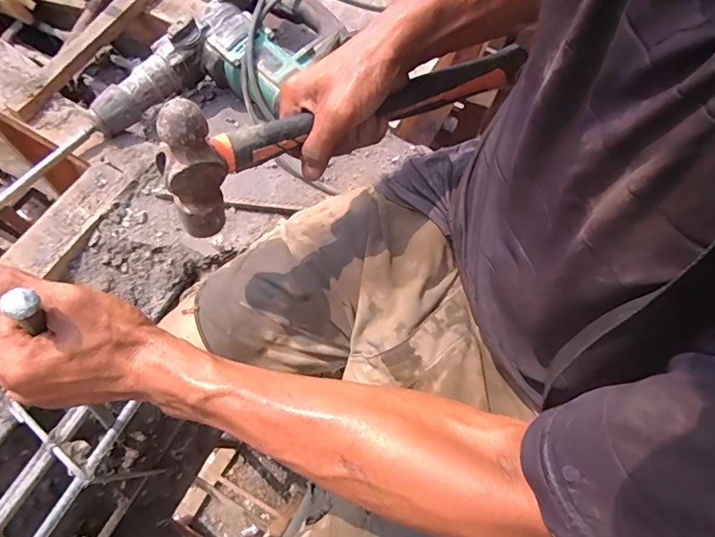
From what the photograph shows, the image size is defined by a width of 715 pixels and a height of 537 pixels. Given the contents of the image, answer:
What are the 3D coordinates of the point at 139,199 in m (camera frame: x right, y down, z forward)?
(-0.297, -0.093, 0.594)

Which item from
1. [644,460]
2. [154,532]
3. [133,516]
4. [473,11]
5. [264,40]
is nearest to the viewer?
[644,460]

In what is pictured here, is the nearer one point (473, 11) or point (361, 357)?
point (473, 11)

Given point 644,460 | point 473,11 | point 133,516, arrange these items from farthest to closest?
1. point 133,516
2. point 473,11
3. point 644,460

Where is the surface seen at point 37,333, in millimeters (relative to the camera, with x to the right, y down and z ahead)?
(-199, 41, 267)

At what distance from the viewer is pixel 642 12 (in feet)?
0.635

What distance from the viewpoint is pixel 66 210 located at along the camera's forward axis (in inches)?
22.46

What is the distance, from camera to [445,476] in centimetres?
25.0

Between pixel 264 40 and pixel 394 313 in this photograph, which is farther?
pixel 264 40

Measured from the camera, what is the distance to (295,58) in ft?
2.034

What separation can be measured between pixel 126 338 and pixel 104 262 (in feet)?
1.117

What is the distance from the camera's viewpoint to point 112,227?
574 mm

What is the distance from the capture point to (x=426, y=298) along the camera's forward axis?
1.394 feet

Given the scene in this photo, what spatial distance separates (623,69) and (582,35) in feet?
0.134

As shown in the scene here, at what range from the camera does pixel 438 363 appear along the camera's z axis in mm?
413

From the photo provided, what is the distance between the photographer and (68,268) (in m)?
0.561

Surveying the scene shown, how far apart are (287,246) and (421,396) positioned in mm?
229

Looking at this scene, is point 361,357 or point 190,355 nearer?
point 190,355

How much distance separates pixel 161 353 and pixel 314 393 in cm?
10.5

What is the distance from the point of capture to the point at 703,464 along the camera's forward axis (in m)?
0.169

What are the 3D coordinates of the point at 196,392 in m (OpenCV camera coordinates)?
(-0.103, 0.079, 0.280)

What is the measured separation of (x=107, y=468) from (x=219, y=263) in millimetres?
324
